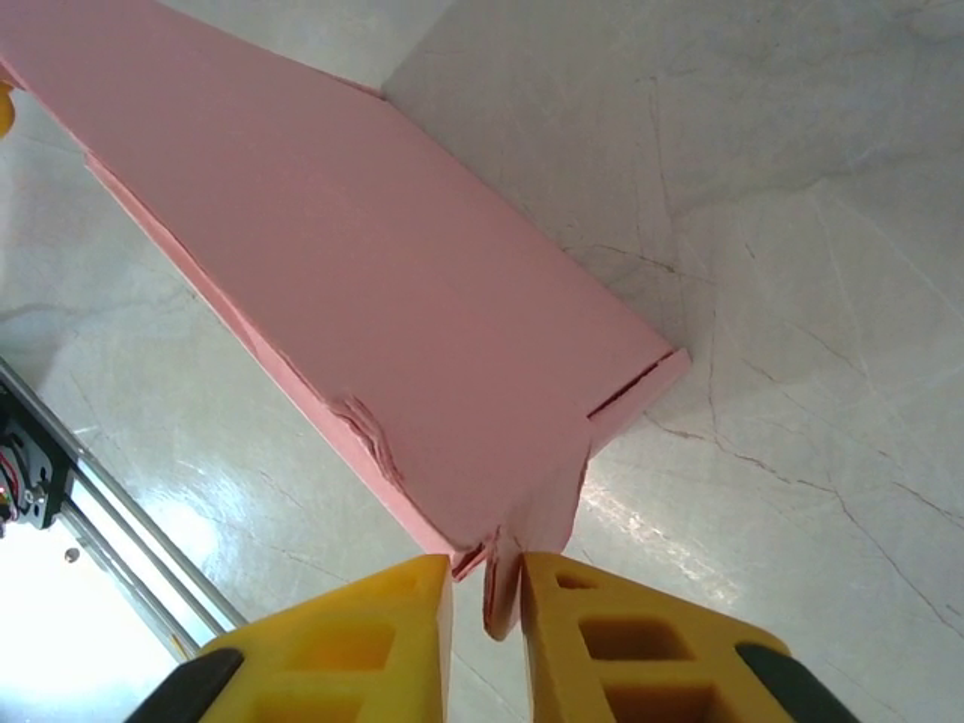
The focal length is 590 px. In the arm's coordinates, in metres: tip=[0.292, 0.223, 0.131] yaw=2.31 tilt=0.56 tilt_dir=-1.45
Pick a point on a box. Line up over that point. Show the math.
Box: pixel (375, 302)
Going straight down, the gripper lands at: (646, 417)
Offset right in the image ~ -0.020 m
Offset up in the image ~ 0.044 m
Image right, in the arm's axes = (cos(yaw), sin(yaw)) = (cos(2.31), sin(2.31)) = (-0.674, 0.739)
Image up, in the arm's axes = (-sin(yaw), cos(yaw)) = (-0.739, -0.674)
Move = offset right * image right + offset up * image up = -0.020 * (-0.674, 0.739) + 0.044 * (-0.739, -0.674) = (-0.019, -0.044) m
Target = tip + move = (0.292, 0.223) + (-0.019, -0.044) = (0.273, 0.179) m
Distance to move = sqrt((-0.019)**2 + (-0.044)**2) = 0.048 m
Lined up before the move (within 0.02 m)? 0.048 >= 0.02, so no
